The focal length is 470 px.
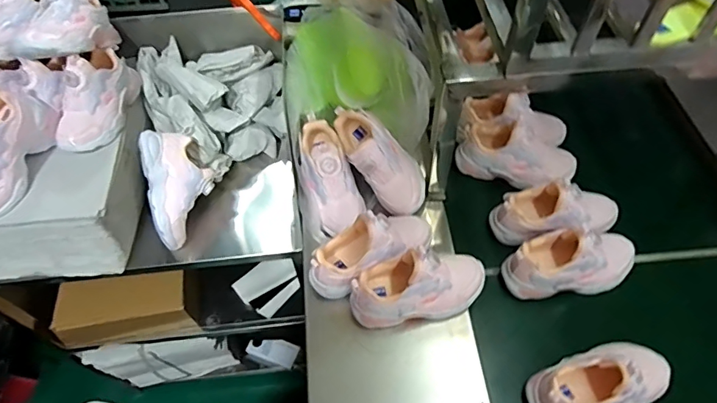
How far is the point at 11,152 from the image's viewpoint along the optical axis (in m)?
0.69

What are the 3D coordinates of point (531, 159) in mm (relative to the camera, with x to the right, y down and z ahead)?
(301, -73, 815)

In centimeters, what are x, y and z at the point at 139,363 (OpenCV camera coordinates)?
(-54.4, 40.3, 116.2)

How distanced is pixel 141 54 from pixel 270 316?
0.62m

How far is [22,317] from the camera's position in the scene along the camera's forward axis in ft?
3.13

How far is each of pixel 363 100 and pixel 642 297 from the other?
563mm

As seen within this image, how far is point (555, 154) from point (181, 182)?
0.64 metres

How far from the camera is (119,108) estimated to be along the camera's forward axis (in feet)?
2.65

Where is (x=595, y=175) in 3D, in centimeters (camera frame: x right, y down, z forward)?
(46.7, -5.1, 92.1)

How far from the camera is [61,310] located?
37.89 inches

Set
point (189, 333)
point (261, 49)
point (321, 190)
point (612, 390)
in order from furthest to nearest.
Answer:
point (189, 333), point (261, 49), point (321, 190), point (612, 390)

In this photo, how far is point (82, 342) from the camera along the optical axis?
1.01 meters

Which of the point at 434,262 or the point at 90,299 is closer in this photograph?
the point at 434,262

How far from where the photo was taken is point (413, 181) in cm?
74.7

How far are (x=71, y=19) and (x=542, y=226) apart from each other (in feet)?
2.63

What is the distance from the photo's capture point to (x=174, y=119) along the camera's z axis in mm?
808

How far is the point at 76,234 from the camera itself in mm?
727

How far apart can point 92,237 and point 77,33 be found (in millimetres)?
325

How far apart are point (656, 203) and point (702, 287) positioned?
0.17 metres

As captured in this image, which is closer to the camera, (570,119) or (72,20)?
(72,20)

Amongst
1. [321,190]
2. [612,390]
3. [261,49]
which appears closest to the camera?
[612,390]

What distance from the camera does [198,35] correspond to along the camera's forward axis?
0.91m

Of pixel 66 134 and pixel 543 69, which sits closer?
pixel 543 69
